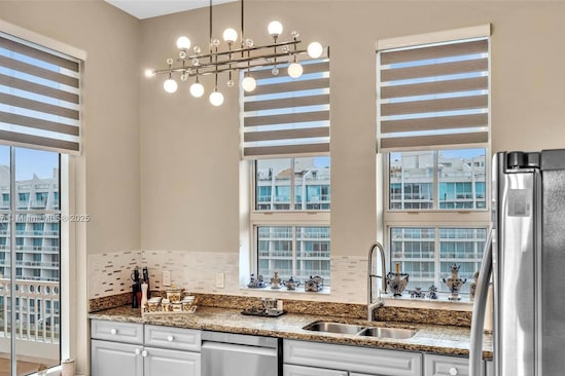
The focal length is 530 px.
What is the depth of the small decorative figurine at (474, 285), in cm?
338.0
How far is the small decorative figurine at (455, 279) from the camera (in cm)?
345.7
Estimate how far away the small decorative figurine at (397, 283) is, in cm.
358.6
